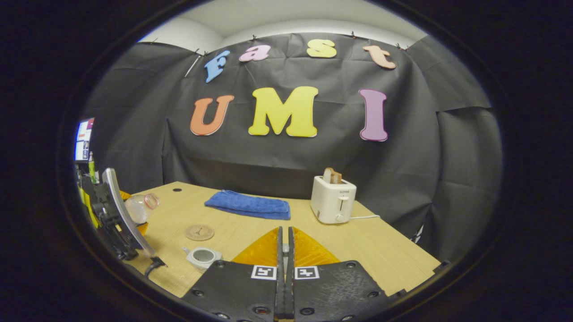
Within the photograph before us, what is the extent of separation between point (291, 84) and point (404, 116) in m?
0.62

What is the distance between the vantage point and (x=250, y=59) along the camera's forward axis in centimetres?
71.9

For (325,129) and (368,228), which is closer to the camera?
(368,228)

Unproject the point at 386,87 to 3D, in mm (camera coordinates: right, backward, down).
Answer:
(506, -511, -447)

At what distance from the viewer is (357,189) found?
0.63m

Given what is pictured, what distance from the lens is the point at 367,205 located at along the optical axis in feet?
2.00

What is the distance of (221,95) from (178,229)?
2.787ft

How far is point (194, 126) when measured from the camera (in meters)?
0.75

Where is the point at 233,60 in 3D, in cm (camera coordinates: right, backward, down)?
(-40.8, -73.9, -88.0)

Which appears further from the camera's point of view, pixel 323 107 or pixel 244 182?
pixel 244 182

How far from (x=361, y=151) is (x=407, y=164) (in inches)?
10.16

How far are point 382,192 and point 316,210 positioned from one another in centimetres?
35.2

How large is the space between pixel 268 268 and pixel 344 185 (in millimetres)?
430

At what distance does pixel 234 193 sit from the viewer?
2.163ft

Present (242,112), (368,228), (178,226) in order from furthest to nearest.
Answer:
(242,112), (368,228), (178,226)

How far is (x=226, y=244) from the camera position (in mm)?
294

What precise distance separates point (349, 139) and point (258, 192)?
0.53 m

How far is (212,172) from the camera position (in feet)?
2.41

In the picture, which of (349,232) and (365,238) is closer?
(365,238)

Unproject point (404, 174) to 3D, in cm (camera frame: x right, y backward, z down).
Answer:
(56.0, -52.1, 5.6)

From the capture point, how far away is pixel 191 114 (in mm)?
761

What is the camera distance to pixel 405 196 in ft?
1.70

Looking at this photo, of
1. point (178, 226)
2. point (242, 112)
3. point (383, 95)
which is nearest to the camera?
point (178, 226)
